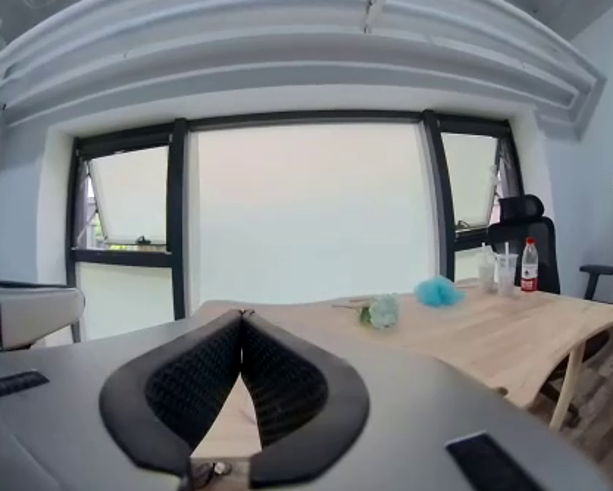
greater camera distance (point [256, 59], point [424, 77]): point [424, 77]
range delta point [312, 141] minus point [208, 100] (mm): 360
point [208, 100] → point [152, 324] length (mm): 1383
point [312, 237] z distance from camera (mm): 1308
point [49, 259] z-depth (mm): 828
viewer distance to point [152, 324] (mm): 1168
